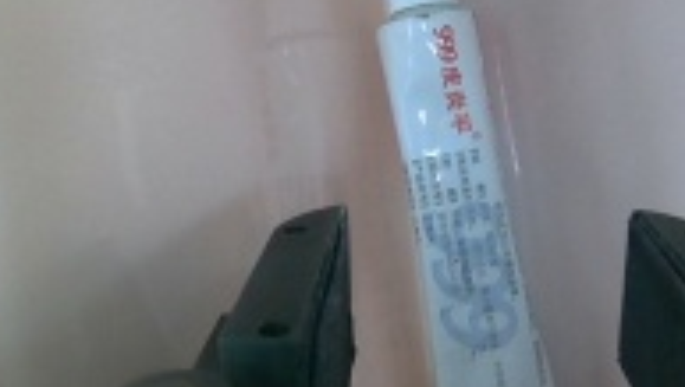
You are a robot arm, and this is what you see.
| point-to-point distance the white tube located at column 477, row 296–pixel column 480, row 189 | 0.023 m. |
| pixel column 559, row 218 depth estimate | 0.169 m. |
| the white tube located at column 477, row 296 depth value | 0.161 m. |
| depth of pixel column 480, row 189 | 0.159 m. |
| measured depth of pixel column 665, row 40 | 0.162 m. |
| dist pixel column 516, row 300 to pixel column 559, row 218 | 0.022 m. |
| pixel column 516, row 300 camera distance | 0.160 m. |
